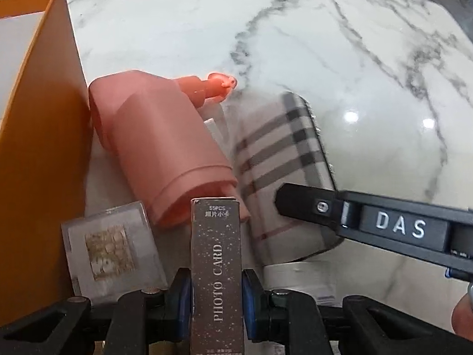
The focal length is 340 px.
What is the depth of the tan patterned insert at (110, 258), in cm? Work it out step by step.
Real span ≈ 2.4 cm
Endpoints: (102, 230), (116, 276)
Apparent span = sqrt((116 - 102)^2 + (276 - 230)^2) = 48 px
Distance from the camera = focal length * real span / apparent span = 340 * 2.4 / 48 = 17.0 cm
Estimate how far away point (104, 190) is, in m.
0.221
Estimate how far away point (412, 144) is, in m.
0.270
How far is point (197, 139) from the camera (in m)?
0.179
